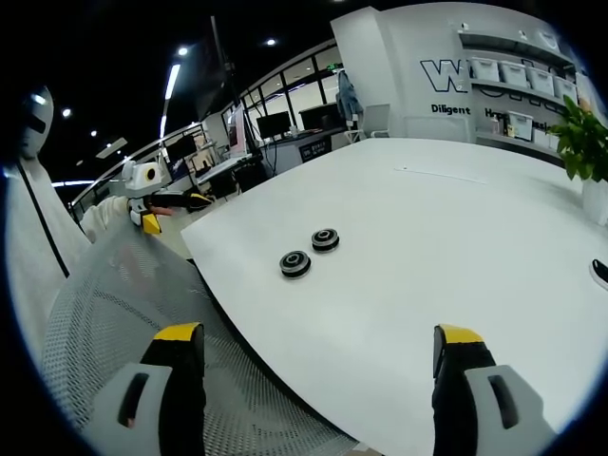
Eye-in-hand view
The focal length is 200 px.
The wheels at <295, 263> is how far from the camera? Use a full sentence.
The wheels at <295, 263> has a depth from the camera of 0.271 m.
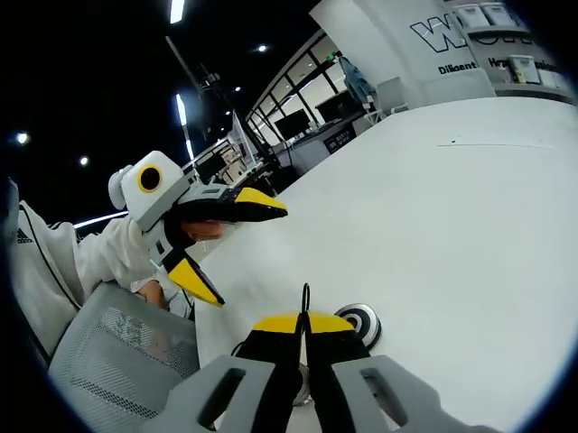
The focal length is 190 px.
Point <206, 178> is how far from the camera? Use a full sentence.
Point <206, 178> has a depth from the camera of 3.458 m.
